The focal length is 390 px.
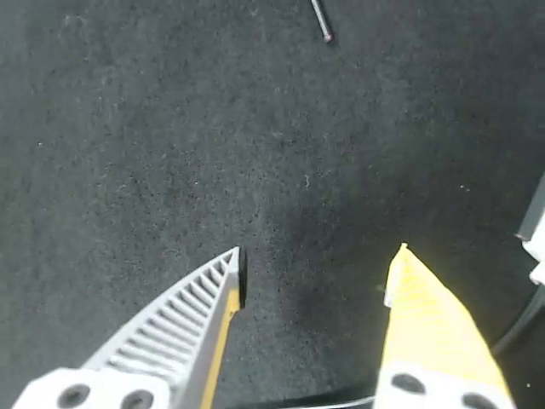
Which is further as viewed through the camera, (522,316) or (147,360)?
(522,316)

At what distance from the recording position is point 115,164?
0.170 meters

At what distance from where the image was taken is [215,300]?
10.0 centimetres

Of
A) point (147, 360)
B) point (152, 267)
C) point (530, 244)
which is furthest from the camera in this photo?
point (152, 267)

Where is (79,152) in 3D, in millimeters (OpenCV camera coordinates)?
(-81, -20, 172)

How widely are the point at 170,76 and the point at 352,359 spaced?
0.455 feet

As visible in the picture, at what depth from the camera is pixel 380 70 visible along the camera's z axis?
0.515 ft

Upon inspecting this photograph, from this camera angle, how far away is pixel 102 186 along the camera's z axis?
0.170m

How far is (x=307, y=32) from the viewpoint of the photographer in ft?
0.532

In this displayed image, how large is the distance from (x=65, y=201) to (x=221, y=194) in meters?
0.071

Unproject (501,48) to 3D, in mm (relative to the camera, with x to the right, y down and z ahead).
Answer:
(93, -59, 151)

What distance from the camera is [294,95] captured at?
0.528 feet

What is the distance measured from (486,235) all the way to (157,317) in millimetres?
123

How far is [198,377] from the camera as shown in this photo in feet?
0.274

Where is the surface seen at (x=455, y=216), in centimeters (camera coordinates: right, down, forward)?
(7.4, 0.7, 14.9)

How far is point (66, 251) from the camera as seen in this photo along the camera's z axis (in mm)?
170

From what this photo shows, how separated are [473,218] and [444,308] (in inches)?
2.64

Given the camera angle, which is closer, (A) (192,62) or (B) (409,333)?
(B) (409,333)

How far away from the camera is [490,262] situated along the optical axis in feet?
0.480

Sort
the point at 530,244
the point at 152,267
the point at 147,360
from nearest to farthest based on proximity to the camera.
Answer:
the point at 147,360 < the point at 530,244 < the point at 152,267

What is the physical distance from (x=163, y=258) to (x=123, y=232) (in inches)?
0.84

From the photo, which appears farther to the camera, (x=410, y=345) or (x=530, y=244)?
(x=530, y=244)

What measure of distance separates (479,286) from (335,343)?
58 millimetres
